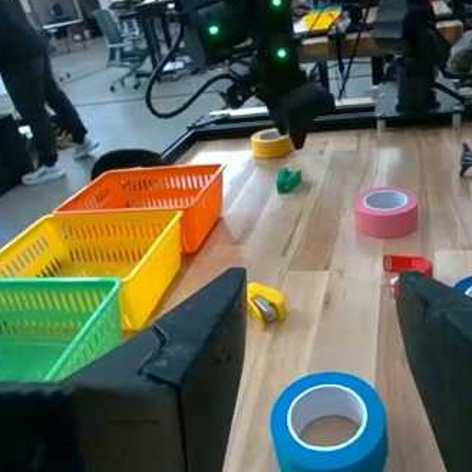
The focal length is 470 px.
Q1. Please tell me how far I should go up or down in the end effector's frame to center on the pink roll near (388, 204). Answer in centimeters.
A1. 9.0 centimeters down

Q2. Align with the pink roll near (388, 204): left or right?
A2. Right

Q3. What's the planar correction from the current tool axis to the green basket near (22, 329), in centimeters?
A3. 21.7 centimeters to the left; 15.3 centimeters down

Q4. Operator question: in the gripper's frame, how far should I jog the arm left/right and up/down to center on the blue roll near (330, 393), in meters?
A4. 0.017 meters to the right; 0.128 meters down

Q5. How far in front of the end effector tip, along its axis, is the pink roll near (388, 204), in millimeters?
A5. Approximately 344 millimeters

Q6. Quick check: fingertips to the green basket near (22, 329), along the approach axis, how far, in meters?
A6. Approximately 0.217 meters

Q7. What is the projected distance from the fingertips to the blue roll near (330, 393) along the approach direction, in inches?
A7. Approximately 4.6 inches

